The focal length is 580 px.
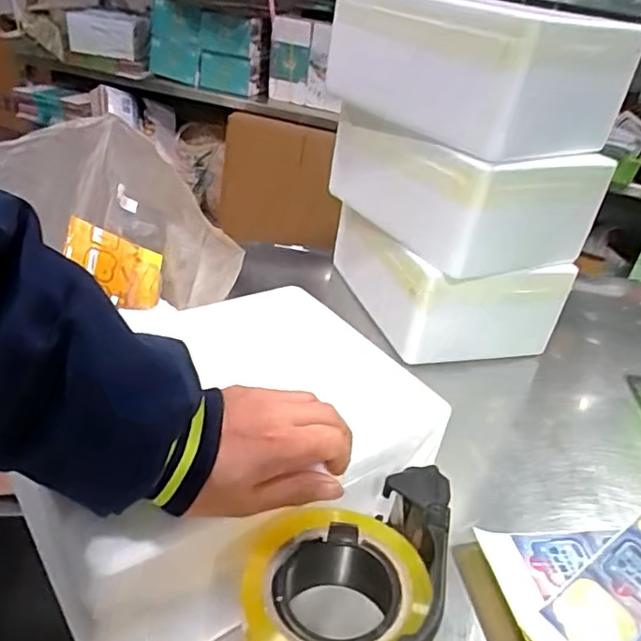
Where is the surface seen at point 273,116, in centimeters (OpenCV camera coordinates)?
(-20.2, -86.8, 248.3)

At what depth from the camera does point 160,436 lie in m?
0.298

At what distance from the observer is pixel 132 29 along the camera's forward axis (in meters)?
2.547

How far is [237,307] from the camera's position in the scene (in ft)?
1.855

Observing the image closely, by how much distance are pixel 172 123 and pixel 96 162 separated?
191.6 centimetres

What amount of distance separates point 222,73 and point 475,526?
2.423 meters

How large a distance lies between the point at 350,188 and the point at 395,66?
0.168 meters

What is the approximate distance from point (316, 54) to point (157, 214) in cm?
181.2

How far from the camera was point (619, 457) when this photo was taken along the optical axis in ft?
2.166

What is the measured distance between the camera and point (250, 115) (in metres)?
2.521

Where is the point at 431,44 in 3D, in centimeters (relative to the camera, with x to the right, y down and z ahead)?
(12.6, -31.3, 66.1)

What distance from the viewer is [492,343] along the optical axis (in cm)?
83.6

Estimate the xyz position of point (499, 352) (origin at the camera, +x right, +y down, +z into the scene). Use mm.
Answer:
(257, 46, 836)

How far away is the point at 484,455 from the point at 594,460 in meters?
0.134

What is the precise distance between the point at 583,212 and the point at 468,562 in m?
0.433

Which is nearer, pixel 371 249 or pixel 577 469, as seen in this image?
pixel 577 469

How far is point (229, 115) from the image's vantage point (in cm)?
257.2

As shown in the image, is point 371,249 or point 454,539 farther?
point 371,249

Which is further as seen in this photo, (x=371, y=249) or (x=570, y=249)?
(x=371, y=249)

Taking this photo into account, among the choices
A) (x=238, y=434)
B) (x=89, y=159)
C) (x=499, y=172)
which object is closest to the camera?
(x=238, y=434)

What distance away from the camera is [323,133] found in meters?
2.392

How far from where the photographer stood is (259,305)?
1.894 feet

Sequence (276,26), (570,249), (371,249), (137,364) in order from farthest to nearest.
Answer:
(276,26), (371,249), (570,249), (137,364)
